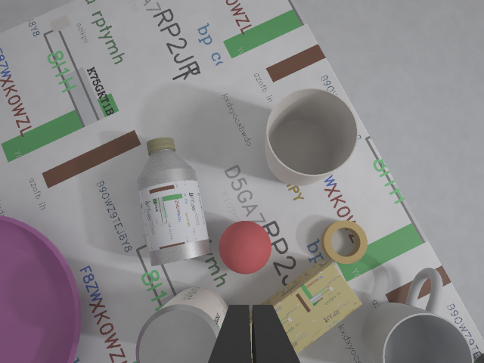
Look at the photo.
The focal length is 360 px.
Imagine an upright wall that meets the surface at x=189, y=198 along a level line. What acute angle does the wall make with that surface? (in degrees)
43°
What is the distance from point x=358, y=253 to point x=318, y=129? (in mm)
150 mm
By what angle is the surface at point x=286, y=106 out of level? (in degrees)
89°
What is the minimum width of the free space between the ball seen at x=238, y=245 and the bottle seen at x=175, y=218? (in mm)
8 mm
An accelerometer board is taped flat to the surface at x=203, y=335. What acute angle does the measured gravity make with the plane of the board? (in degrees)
90°
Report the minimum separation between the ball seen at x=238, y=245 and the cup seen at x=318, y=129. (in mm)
57 mm
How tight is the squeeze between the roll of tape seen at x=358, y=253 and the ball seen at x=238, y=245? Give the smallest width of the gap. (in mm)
59 mm
